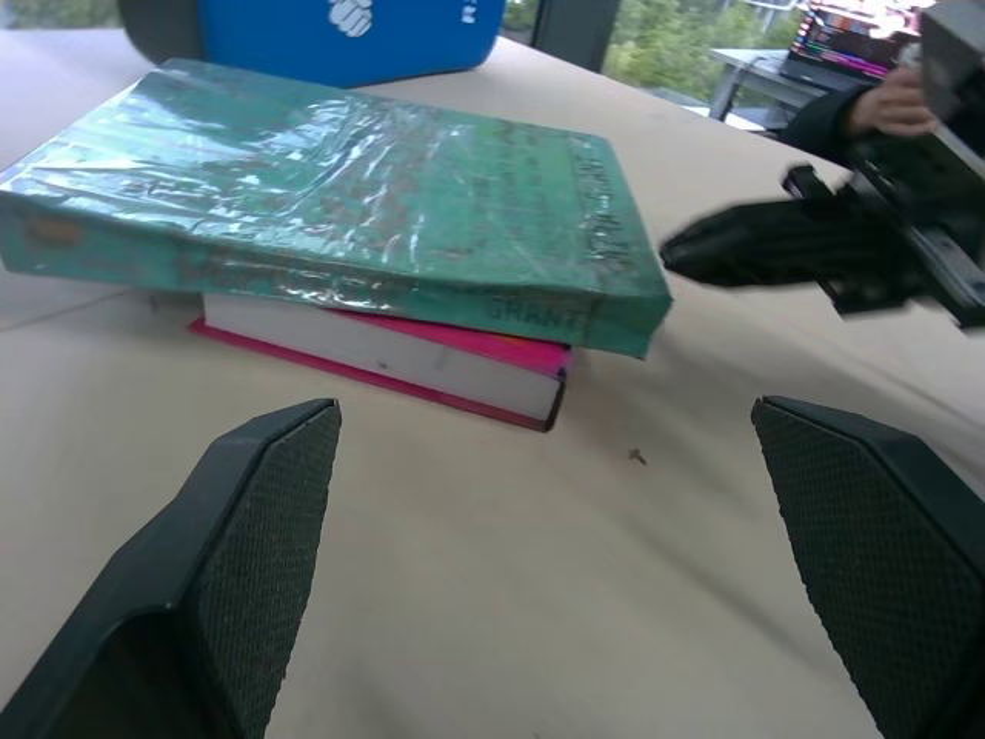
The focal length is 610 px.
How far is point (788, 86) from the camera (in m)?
1.15
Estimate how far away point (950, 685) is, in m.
0.06
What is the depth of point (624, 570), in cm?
18.3
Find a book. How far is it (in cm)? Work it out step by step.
Location: (504, 377)
Edge pixels: (204, 310), (563, 390)
Apparent span = sqrt((563 - 204)^2 + (390 - 310)^2) = 368 px
Physical span: about 13.6 cm
Distance = focal length * physical span / apparent span = 610 * 13.6 / 368 = 22.5 cm
